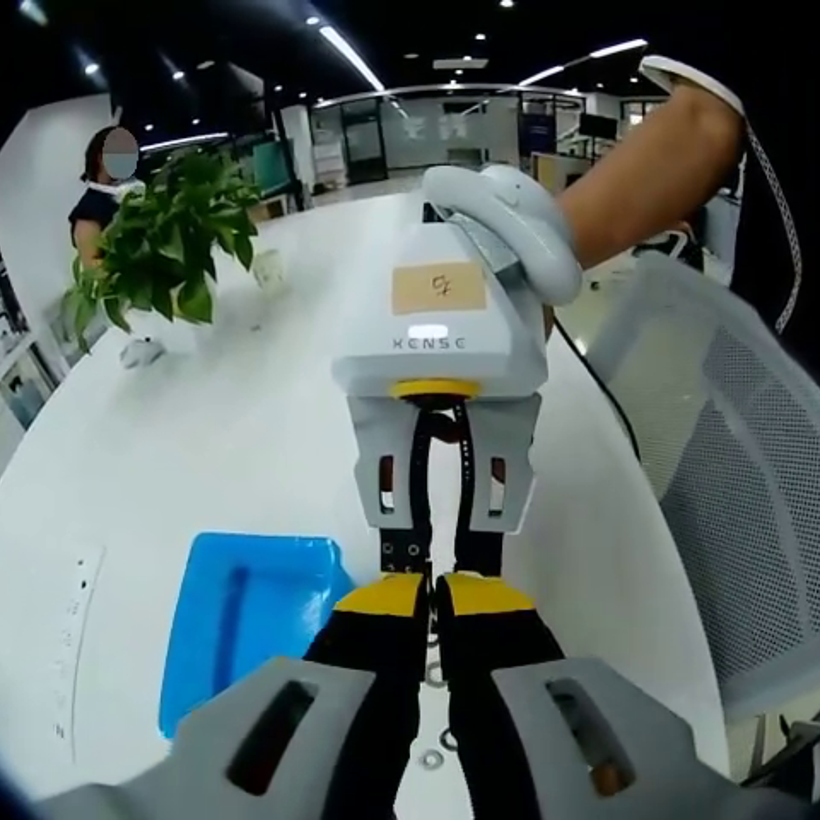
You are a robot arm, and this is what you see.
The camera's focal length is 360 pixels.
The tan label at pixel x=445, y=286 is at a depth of nine centimetres.
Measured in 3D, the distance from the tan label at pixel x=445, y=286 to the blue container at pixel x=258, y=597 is twenty-seven centimetres.
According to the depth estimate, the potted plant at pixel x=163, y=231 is thirty-five centimetres from the camera.
